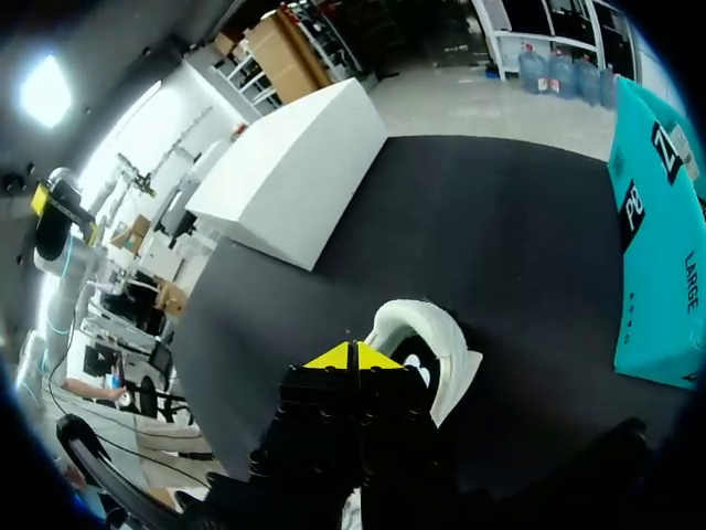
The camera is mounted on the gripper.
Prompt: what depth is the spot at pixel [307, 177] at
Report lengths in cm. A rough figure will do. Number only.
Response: 29

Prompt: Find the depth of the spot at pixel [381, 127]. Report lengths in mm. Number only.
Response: 388

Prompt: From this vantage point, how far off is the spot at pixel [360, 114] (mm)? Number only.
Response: 335

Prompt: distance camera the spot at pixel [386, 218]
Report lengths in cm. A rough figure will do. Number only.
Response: 32

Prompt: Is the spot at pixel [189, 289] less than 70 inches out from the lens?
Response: no

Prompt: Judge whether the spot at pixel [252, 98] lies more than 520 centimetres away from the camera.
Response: no

